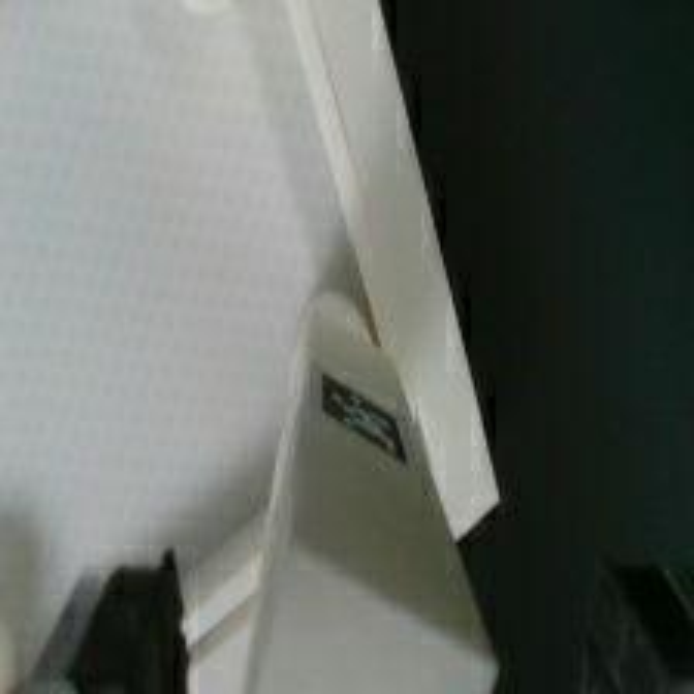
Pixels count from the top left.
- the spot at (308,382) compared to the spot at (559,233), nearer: spot at (308,382)
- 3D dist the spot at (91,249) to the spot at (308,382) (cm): 11.8
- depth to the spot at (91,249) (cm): 18.8
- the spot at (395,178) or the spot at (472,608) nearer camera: spot at (472,608)
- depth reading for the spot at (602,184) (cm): 20.4
